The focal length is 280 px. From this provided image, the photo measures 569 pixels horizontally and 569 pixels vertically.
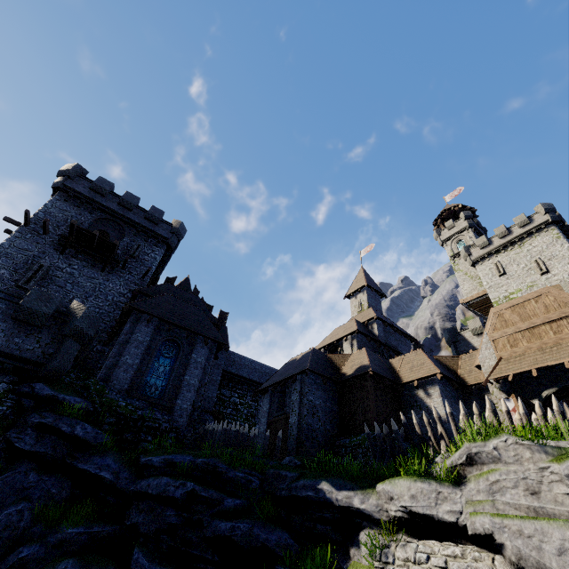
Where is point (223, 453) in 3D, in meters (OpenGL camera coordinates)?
(-2.73, -7.60, -12.77)

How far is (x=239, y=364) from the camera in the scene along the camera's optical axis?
1355 inches

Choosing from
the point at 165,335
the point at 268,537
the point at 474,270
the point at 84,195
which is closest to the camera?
the point at 268,537

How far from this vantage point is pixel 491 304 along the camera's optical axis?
40719 mm

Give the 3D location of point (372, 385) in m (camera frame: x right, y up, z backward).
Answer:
(5.83, -6.72, -18.94)

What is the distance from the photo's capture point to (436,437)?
11.9m

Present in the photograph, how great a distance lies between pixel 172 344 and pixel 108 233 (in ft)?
45.9

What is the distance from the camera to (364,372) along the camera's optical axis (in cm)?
1938

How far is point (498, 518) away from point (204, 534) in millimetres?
9388

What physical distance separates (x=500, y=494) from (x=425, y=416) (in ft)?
15.5

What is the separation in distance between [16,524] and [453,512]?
15.1 metres

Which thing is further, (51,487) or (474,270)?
(474,270)

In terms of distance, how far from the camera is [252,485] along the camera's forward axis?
468 inches

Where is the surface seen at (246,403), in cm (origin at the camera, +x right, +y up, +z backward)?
(-440, -1381, -3309)

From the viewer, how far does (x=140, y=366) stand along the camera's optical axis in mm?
16859

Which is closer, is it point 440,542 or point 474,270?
point 440,542

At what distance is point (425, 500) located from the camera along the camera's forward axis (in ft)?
28.2

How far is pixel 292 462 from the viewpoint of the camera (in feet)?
44.4

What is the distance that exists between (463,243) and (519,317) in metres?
38.2

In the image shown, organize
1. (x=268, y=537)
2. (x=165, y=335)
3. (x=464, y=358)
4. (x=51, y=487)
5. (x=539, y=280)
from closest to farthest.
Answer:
1. (x=268, y=537)
2. (x=51, y=487)
3. (x=165, y=335)
4. (x=464, y=358)
5. (x=539, y=280)

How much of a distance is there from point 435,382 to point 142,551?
57.4ft

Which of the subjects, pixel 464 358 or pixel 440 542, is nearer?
pixel 440 542

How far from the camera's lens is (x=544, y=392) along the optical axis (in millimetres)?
13984
